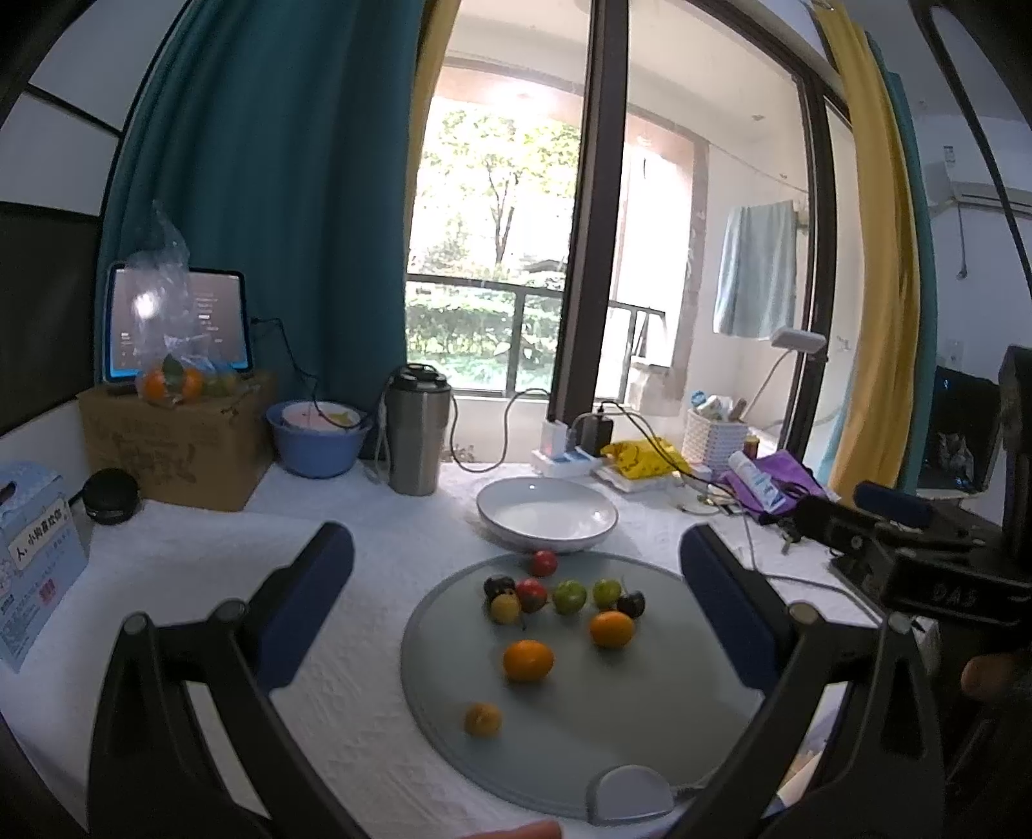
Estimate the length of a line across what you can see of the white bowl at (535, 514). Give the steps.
Actual size: about 17.5 cm
Opposite edges: (477, 507), (617, 521)
Size in the image = sqrt((617 - 477)^2 + (521 - 507)^2) = 141 px
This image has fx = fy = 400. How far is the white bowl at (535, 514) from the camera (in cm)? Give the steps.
Distance = focal length * actual size / size in the image = 400 * 17.5 / 141 = 49.6 cm
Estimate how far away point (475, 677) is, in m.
0.250
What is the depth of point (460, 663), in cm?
26.2
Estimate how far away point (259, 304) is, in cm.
53.4
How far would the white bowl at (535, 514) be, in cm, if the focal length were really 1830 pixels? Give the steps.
Distance = focal length * actual size / size in the image = 1830 * 17.5 / 141 = 227.1 cm
